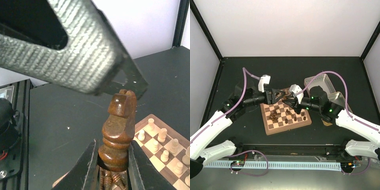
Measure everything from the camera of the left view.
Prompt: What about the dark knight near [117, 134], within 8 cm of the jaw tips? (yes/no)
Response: yes

